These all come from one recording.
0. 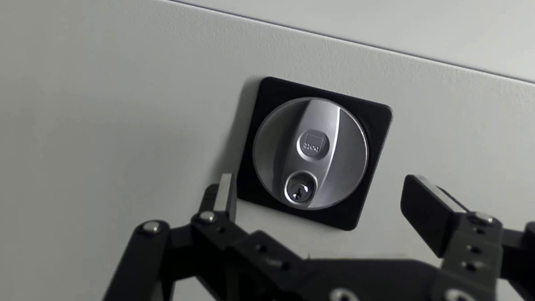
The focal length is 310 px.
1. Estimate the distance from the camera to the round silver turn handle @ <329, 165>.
194 millimeters
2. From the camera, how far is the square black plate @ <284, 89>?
201 millimeters
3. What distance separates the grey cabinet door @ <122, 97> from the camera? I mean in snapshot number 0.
218 millimeters
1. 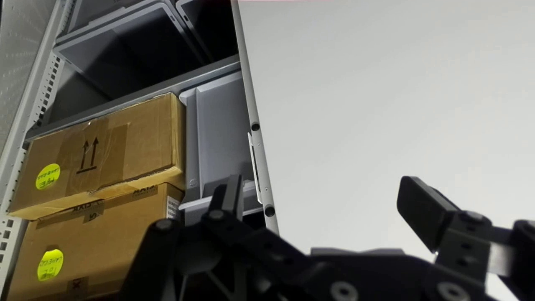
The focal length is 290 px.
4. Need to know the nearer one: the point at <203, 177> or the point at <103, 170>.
the point at <203, 177>
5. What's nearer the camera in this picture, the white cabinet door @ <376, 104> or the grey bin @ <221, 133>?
the white cabinet door
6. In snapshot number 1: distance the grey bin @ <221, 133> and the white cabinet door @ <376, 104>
292 millimeters
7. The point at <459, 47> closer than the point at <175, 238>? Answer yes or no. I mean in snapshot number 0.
no
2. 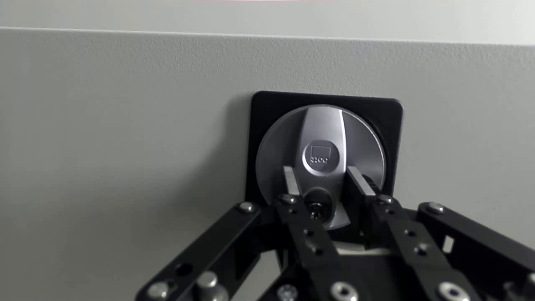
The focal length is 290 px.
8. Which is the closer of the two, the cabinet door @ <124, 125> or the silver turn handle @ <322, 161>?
the silver turn handle
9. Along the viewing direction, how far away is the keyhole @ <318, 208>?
167 millimeters
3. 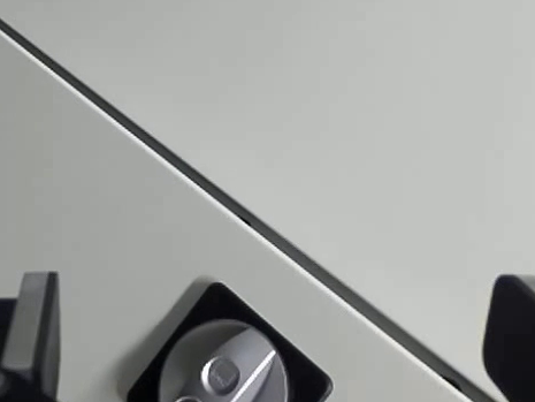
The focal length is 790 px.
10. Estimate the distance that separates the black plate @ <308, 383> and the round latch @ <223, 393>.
42 millimeters
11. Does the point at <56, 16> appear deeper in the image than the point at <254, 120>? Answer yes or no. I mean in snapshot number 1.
yes
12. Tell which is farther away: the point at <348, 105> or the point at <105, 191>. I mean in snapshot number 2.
the point at <105, 191>
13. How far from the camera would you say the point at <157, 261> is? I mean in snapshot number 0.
92 millimeters
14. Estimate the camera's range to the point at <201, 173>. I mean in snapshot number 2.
210 millimeters
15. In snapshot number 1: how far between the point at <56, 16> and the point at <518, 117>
1208 millimeters
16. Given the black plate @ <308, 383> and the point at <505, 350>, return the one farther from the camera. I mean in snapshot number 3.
the black plate @ <308, 383>
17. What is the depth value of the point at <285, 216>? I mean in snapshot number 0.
215 millimeters
